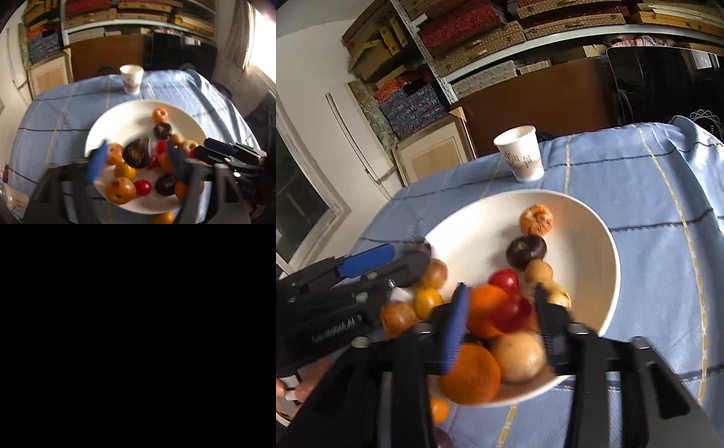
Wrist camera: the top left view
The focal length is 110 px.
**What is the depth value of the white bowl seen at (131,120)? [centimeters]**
26.2

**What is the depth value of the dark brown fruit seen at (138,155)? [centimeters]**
10.3

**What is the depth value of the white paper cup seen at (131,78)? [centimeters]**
31.4

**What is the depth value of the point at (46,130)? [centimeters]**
23.5

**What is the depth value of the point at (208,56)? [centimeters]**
100.4

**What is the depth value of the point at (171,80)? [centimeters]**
43.9

